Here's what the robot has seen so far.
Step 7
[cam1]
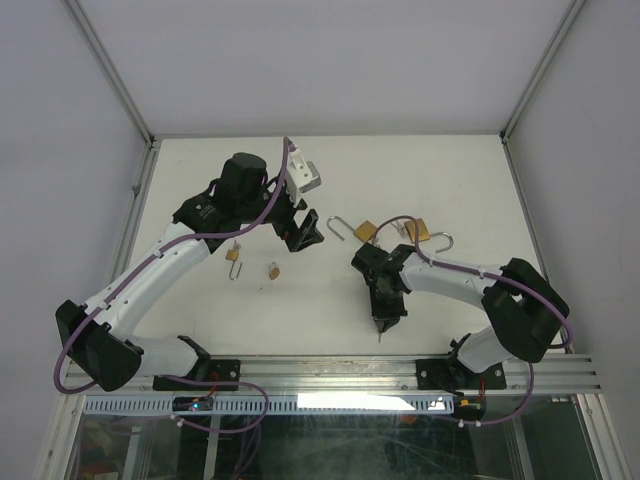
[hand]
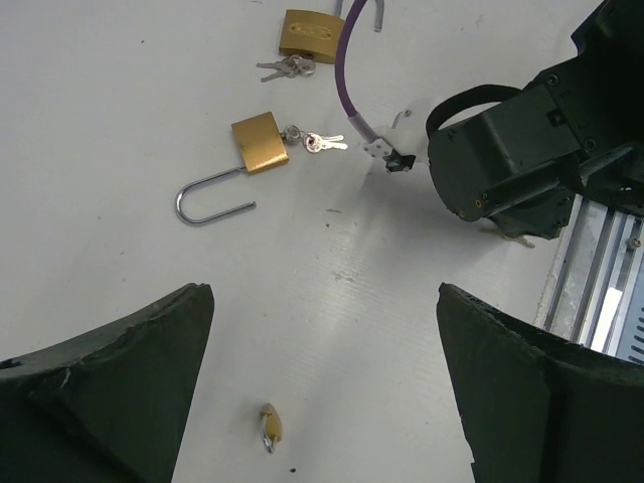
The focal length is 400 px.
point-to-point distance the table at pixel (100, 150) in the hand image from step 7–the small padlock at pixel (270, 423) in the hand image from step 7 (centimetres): 33
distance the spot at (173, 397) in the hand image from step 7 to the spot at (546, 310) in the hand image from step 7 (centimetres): 40
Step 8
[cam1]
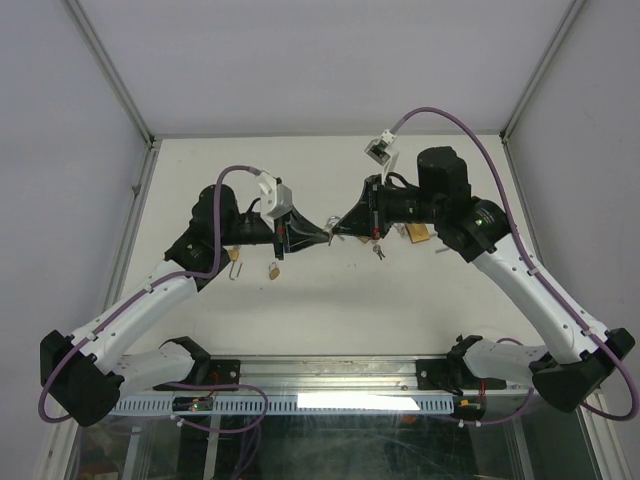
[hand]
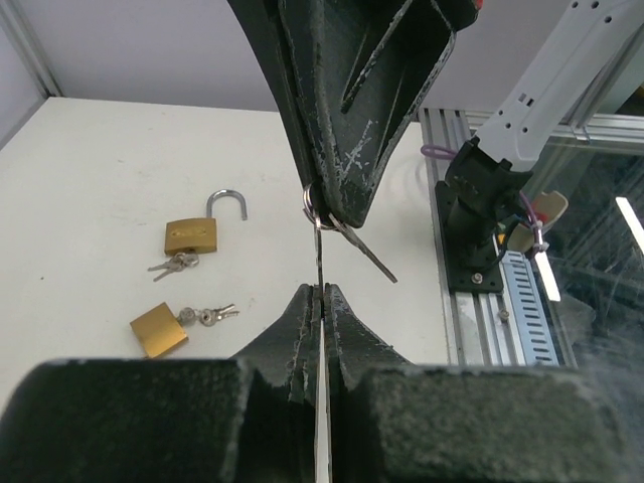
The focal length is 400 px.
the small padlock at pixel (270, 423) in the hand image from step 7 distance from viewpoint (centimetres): 35
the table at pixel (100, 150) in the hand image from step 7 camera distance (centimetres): 41
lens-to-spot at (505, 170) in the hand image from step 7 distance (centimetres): 19
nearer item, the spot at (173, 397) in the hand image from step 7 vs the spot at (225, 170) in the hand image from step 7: spot at (173, 397) in the hand image from step 7
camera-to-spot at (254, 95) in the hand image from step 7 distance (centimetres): 43
